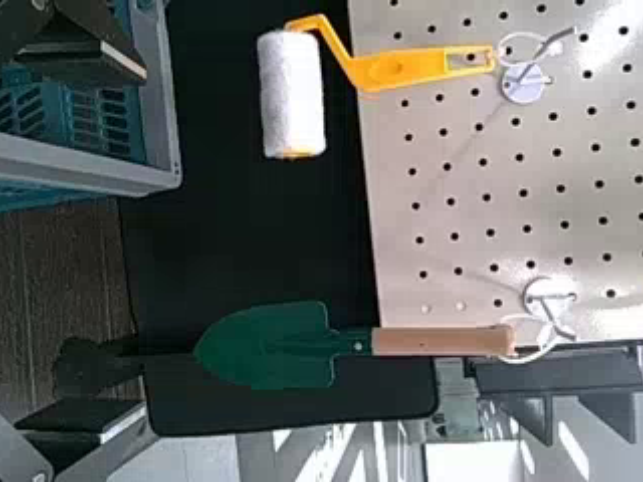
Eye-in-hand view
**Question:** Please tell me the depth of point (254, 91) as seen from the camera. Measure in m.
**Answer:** 0.415 m

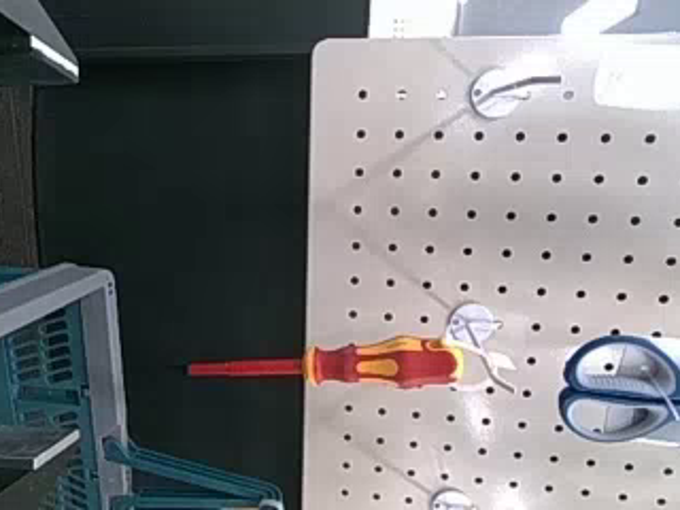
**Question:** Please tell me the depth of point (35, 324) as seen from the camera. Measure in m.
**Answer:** 0.290 m

